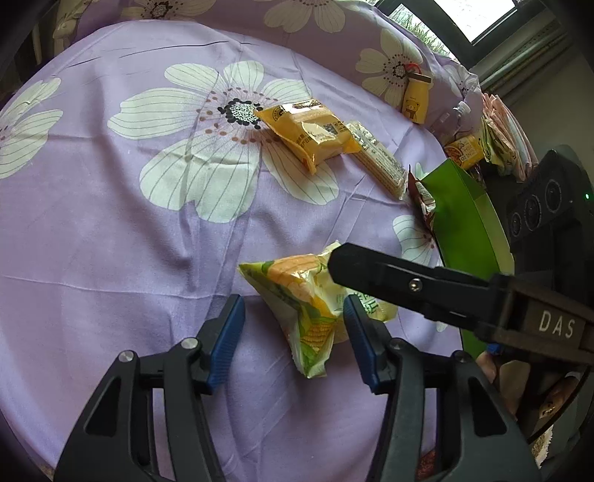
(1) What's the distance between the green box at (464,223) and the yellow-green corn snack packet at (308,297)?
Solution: about 24.2 cm
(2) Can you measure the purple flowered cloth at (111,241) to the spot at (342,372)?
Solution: about 16.8 cm
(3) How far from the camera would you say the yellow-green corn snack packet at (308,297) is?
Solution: about 11.0 cm
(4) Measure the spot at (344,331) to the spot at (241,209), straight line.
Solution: about 10.4 cm
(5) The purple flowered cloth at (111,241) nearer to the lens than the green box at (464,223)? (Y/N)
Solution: Y
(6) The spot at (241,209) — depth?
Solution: about 15.4 cm
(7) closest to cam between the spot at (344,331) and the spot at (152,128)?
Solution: the spot at (344,331)
